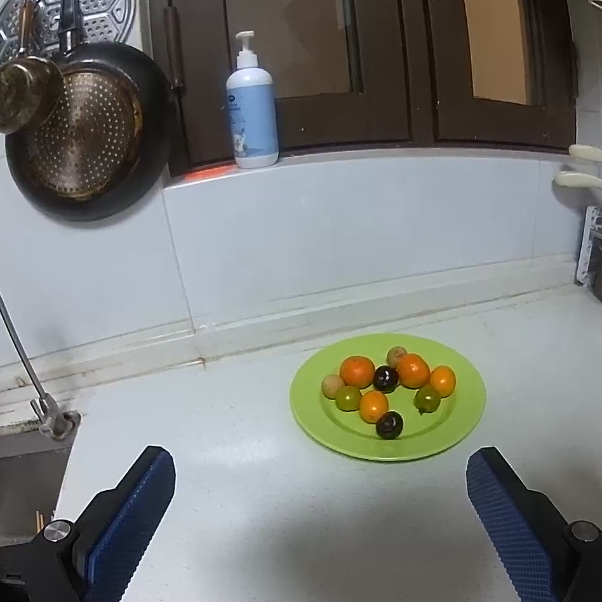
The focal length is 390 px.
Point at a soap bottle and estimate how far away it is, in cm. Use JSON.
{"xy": [249, 88], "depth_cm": 39.2}
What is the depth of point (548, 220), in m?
0.59
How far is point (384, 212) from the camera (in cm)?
51.7
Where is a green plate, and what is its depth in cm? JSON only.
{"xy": [425, 435], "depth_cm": 37.0}
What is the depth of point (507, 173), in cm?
53.0
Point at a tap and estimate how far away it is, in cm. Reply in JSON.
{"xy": [55, 423], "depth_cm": 42.8}
